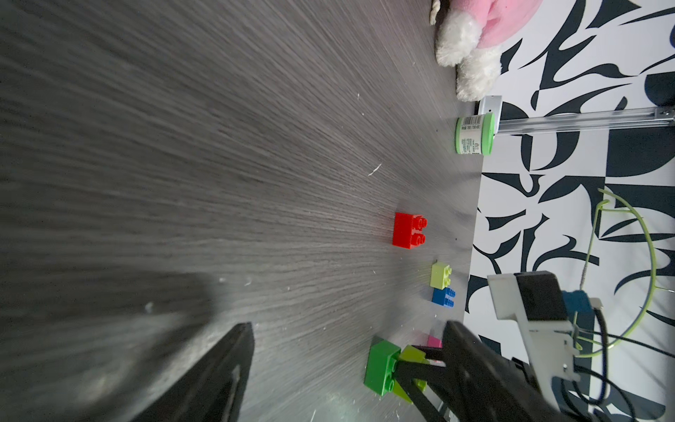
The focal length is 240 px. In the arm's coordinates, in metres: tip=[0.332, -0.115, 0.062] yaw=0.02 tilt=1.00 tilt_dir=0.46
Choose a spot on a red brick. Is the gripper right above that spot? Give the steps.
Red brick: at (405, 230)
Going straight down, the gripper lands at: (270, 301)
Error right in the image: about 0.148 m
Error up in the image: about 0.010 m
Image right, in the arm's axes = (cos(yaw), sin(yaw)) = (cos(0.02), sin(0.02)) = (1.000, 0.020)
Image up, in the arm's axes = (-sin(yaw), cos(yaw)) = (-0.020, 1.000)
Move = error right * image right + error up * image up = 0.148 * (1.000, 0.020) + 0.010 * (-0.020, 1.000) = (0.148, 0.013) m
Target = tip + move = (0.332, -0.115) + (0.148, 0.013) = (0.480, -0.102) m
Distance to move = sqrt(0.148^2 + 0.013^2) = 0.149 m
Lined up (within 0.02 m)? 0.149 >= 0.02, so no
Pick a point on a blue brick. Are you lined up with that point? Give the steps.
Blue brick: at (442, 298)
Going straight down, the gripper lands at: (270, 301)
Error right in the image: about 0.318 m
Error up in the image: about -0.124 m
Image right, in the arm's axes = (cos(yaw), sin(yaw)) = (cos(0.02), sin(0.02)) = (1.000, 0.020)
Image up, in the arm's axes = (-sin(yaw), cos(yaw)) = (-0.020, 1.000)
Move = error right * image right + error up * image up = 0.318 * (1.000, 0.020) + (-0.124) * (-0.020, 1.000) = (0.320, -0.118) m
Target = tip + move = (0.332, -0.115) + (0.320, -0.118) = (0.652, -0.233) m
Distance to move = sqrt(0.320^2 + (-0.118)^2) = 0.341 m
Lined up (within 0.02 m)? 0.341 >= 0.02, so no
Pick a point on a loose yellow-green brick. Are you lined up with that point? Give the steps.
Loose yellow-green brick: at (440, 274)
Going straight down, the gripper lands at: (270, 301)
Error right in the image: about 0.298 m
Error up in the image: about -0.081 m (as if seen from straight overhead; perspective puts the point's pixel above the landing spot)
Image right, in the arm's axes = (cos(yaw), sin(yaw)) = (cos(0.02), sin(0.02)) = (1.000, 0.020)
Image up, in the arm's axes = (-sin(yaw), cos(yaw)) = (-0.020, 1.000)
Move = error right * image right + error up * image up = 0.298 * (1.000, 0.020) + (-0.081) * (-0.020, 1.000) = (0.300, -0.075) m
Target = tip + move = (0.332, -0.115) + (0.300, -0.075) = (0.632, -0.190) m
Distance to move = sqrt(0.300^2 + (-0.075)^2) = 0.309 m
Lined up (within 0.02 m)? 0.309 >= 0.02, so no
